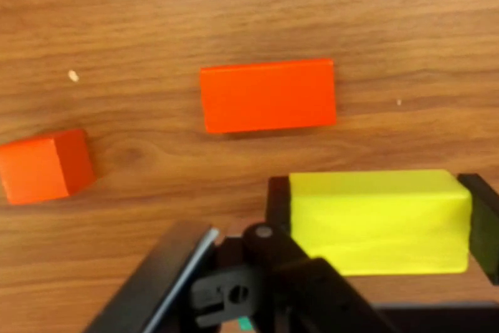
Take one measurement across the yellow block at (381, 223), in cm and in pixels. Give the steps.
Real size ~ 3.6 cm
Opposite edges: (380, 170), (382, 275)
Size in pixels = sqrt((382 - 380)**2 + (275 - 170)**2) = 105 px
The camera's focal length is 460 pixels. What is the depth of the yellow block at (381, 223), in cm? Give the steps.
Distance from the camera = focal length * real size / size in pixels = 460 * 3.6 / 105 = 15.8 cm
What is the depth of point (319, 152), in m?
0.237
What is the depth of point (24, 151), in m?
0.210
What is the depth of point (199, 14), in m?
0.223
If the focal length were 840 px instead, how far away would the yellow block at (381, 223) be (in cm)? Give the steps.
Distance from the camera = focal length * real size / size in pixels = 840 * 3.6 / 105 = 28.8 cm
